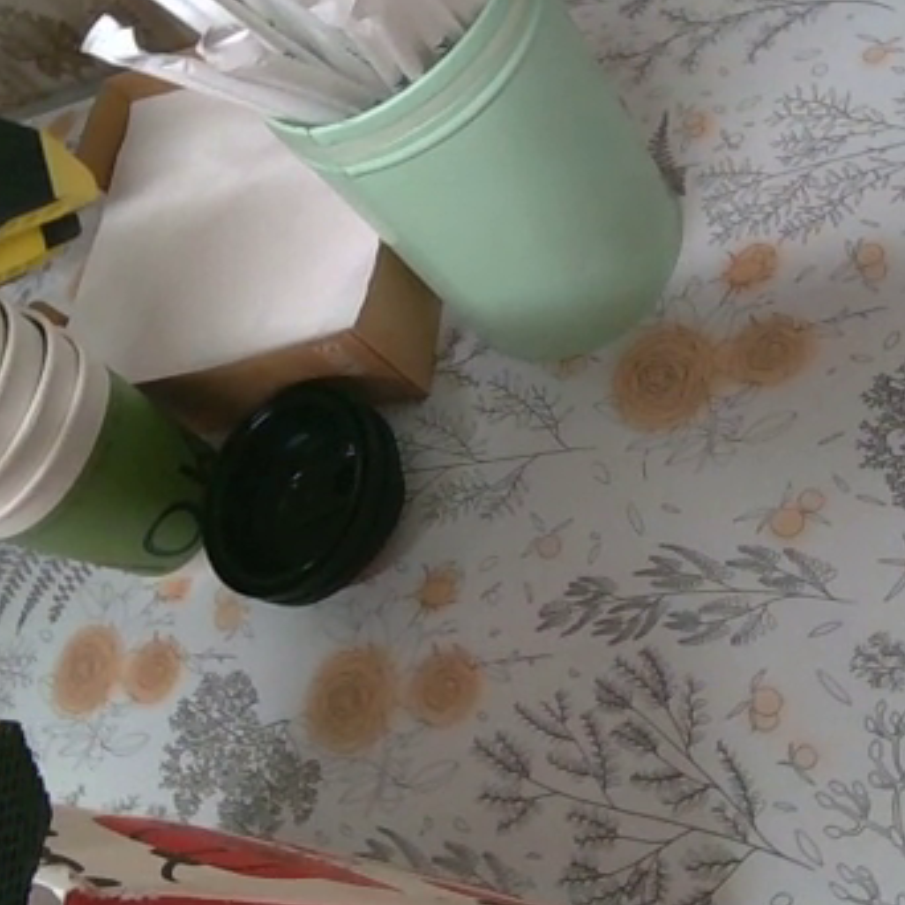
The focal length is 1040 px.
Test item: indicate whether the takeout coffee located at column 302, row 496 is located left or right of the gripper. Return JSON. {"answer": "left"}
